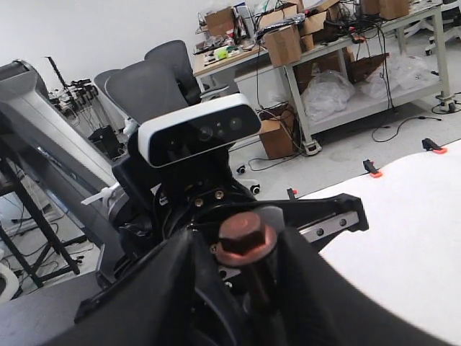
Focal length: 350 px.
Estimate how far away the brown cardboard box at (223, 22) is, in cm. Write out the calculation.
Real span ≈ 26.4 cm
Opposite edges: (209, 28), (234, 19)
Span in pixels = √((234 − 209)² + (28 − 19)²) = 27 px
Distance = focal length × real span ÷ span in pixels = 350 × 26.4 ÷ 27 = 342.2 cm
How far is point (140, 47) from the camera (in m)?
3.650
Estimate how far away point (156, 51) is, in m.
3.419
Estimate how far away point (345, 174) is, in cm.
202.3
